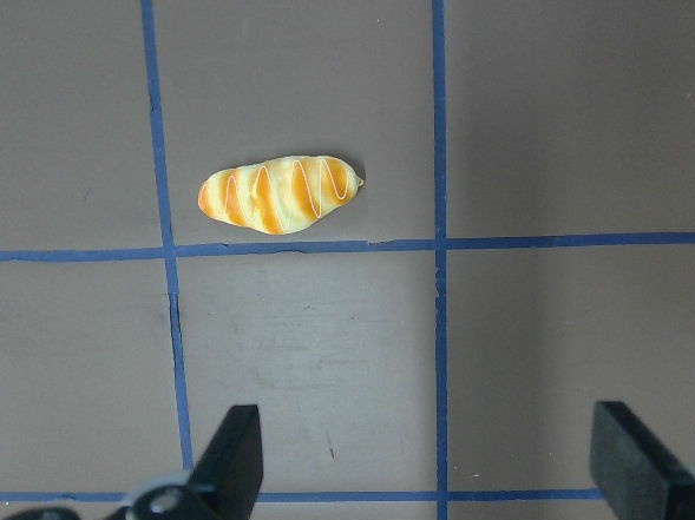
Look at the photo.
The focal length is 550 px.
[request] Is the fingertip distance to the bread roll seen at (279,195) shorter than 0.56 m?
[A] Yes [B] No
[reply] A
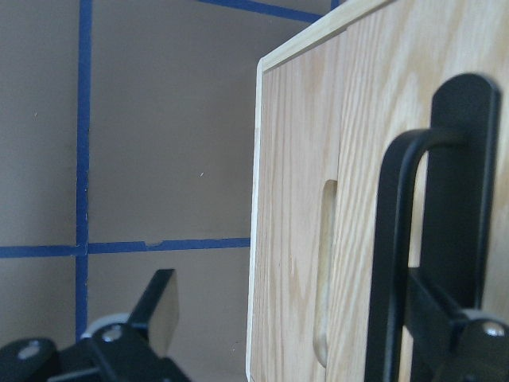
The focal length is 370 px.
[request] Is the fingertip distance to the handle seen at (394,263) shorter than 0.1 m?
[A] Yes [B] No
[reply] A
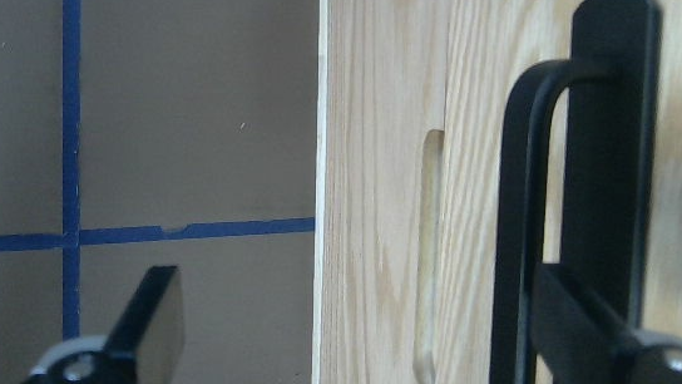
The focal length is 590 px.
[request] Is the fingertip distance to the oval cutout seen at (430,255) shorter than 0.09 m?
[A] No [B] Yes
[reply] A
